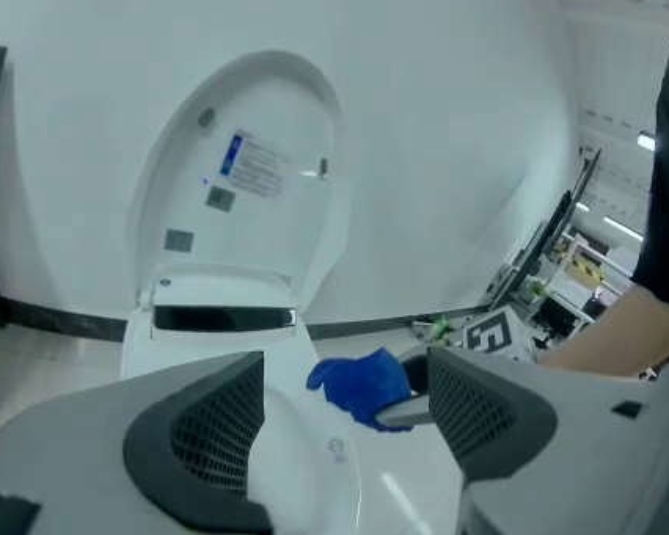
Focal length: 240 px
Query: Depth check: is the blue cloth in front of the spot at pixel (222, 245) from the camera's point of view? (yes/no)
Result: Yes.
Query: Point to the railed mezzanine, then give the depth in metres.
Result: I can't tell, because I don't see any railed mezzanine.
